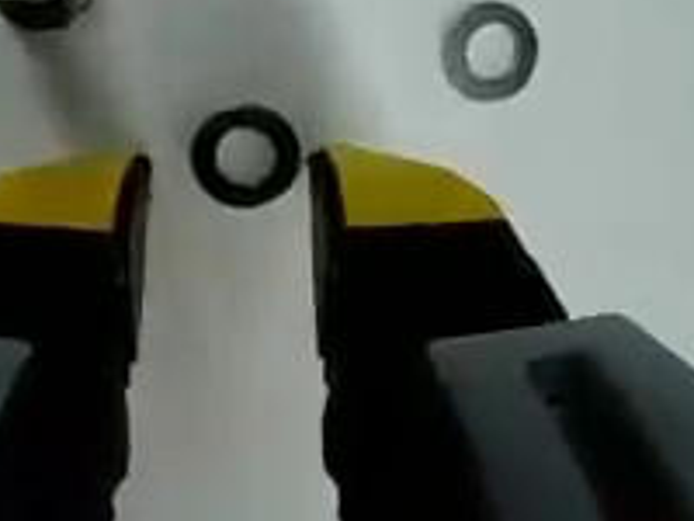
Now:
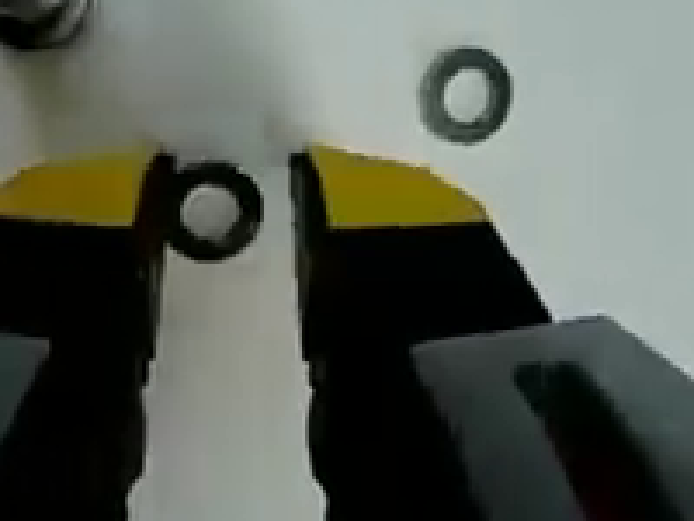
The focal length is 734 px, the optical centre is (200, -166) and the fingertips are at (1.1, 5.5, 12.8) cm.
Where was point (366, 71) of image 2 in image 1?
[387, 29]
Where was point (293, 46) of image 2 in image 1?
[312, 7]
